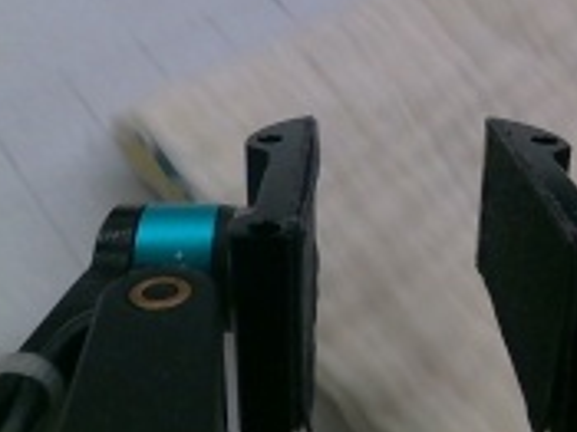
Comparing pixel 308,136 and pixel 417,380, the more distant object is pixel 417,380.
Of the two, pixel 394,430 and pixel 93,41, the one nearest the camera is pixel 394,430.
Along the camera's viewing axis, pixel 60,367 is 71mm out.
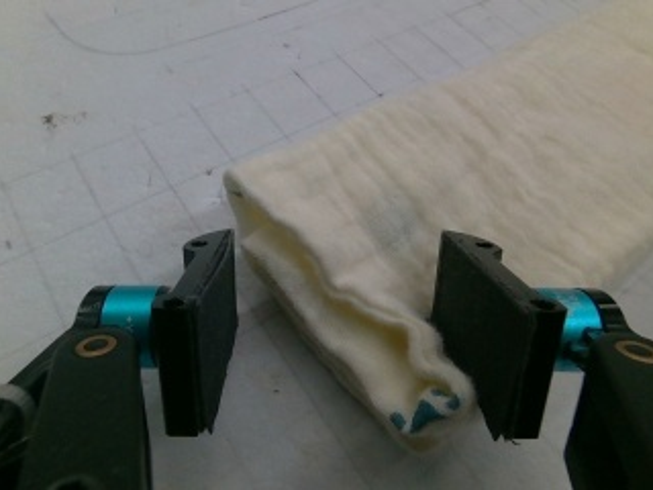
Comparing pixel 425,70 and pixel 294,348, the more distant object is pixel 425,70.
Of the two, pixel 633,299 and pixel 284,464, the one nearest the camera is pixel 284,464.
Along the camera's viewing axis, pixel 292,282 is 95mm out.
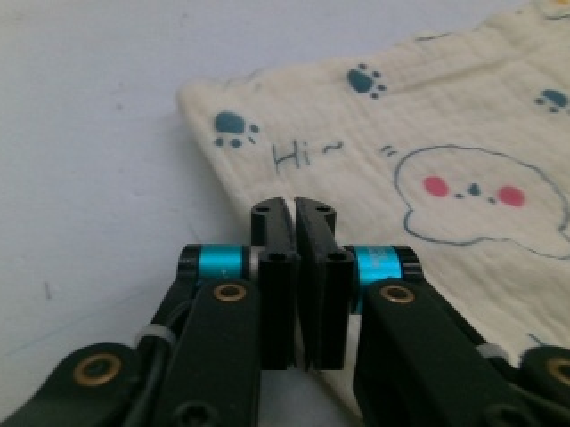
Comparing pixel 289,54 and pixel 41,251, the more distant object is pixel 289,54.
Of the two, pixel 556,298 and pixel 553,184, the one nearest the camera is pixel 556,298.
Along the camera's viewing axis, pixel 307,105 is 140mm out.
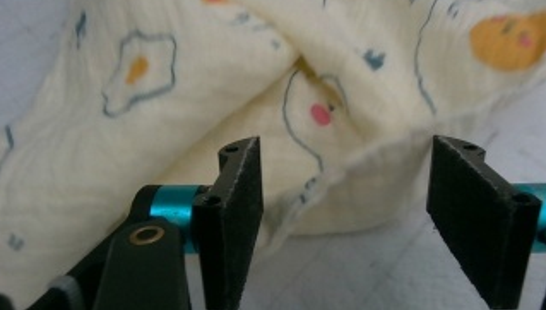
Comparing pixel 296,226 and pixel 540,233, the more distant object is pixel 296,226.
Of the two, pixel 5,77 and pixel 266,304, the one nearest the camera is pixel 266,304.
Along the camera's viewing axis, pixel 404,304 is 107mm out.
